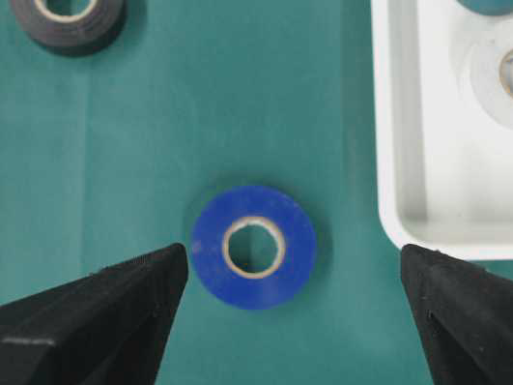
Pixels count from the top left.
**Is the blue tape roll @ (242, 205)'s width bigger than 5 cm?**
yep

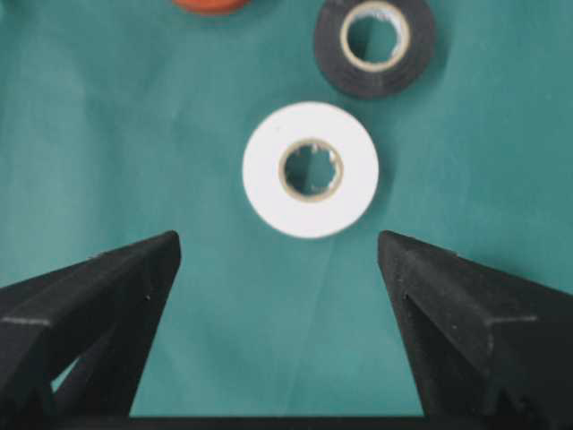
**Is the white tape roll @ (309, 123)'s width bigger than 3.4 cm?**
yep

